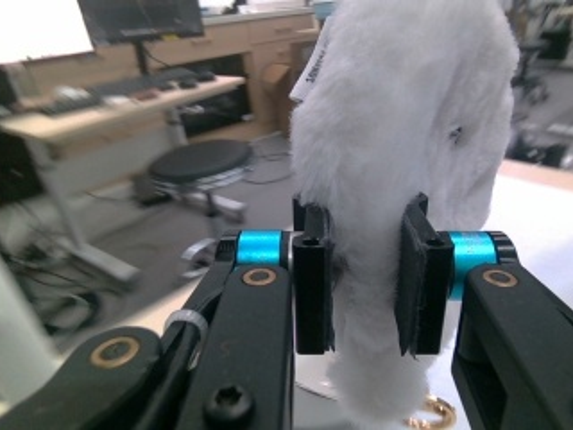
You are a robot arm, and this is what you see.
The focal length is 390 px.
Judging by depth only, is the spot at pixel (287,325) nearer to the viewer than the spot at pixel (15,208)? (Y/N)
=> Y
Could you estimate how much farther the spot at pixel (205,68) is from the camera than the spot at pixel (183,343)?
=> 242.8 cm
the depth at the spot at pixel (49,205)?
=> 228.7 cm
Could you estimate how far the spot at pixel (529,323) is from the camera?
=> 5.8 cm
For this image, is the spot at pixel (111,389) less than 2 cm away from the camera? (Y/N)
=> N
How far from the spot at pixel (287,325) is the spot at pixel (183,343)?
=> 1.8 cm
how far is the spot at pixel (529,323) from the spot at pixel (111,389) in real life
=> 6.1 cm
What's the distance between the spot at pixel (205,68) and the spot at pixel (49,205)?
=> 120.8 cm
